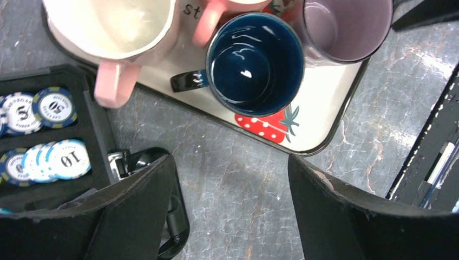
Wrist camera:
The side of the gripper that the strawberry-print tray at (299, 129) is on is the right.
The navy cup lies roughly 163 mm from the fingertips.
In the gripper's forward direction, the gap from the tips to the strawberry-print tray measures 115 mm.
